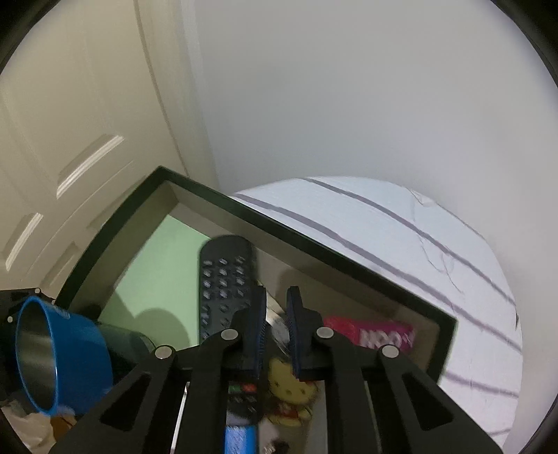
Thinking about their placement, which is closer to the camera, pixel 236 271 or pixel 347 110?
pixel 236 271

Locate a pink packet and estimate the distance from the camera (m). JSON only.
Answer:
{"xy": [370, 335], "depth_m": 0.136}

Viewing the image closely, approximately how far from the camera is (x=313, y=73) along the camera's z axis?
0.819 ft

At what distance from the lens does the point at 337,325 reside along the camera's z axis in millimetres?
141

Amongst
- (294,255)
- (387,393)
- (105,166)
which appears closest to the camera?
(387,393)

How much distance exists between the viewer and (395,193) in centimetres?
23.2

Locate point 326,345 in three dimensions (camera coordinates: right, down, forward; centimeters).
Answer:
(2.0, 4.1, 6.9)

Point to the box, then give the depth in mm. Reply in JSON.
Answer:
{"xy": [314, 252], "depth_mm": 151}

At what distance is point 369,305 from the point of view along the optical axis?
0.154 m

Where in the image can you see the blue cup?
(52,353)

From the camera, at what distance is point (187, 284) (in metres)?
0.176

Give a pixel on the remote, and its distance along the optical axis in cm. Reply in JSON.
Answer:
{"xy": [223, 276], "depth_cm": 16.5}

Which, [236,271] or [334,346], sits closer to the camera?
[334,346]

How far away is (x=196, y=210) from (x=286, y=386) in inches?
6.97

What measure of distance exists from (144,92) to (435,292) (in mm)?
754

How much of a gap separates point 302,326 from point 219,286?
0.310 ft

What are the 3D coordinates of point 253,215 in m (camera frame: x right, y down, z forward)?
(-0.013, -0.013, 0.160)

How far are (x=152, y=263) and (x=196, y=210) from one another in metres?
0.070

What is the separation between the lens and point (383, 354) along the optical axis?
6.0 centimetres

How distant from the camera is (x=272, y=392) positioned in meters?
0.119

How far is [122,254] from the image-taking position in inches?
6.96
